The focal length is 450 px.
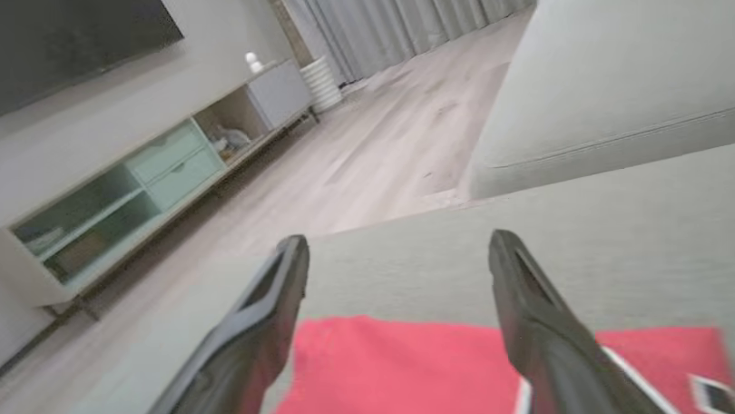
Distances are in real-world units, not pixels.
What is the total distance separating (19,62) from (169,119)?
753mm

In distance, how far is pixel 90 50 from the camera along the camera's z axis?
2.290m

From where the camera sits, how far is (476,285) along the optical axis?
290mm

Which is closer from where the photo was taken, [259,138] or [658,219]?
[658,219]

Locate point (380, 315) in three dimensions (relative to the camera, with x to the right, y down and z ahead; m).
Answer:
(0.009, 0.077, 0.315)

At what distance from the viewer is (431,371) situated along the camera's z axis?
0.194 metres

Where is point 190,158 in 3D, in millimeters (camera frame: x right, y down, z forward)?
(-902, -247, 2335)

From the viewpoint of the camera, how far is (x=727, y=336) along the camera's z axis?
17.7 cm

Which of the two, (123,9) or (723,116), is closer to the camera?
(723,116)

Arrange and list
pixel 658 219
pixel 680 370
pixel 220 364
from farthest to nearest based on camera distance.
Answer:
pixel 658 219
pixel 680 370
pixel 220 364

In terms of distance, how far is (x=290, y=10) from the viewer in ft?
11.976

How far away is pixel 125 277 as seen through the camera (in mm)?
2232

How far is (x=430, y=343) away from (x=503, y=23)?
342.7 centimetres

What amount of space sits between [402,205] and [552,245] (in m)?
1.114

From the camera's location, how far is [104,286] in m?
2.258

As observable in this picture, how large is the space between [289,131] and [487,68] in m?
1.710

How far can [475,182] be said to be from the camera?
58.3 cm
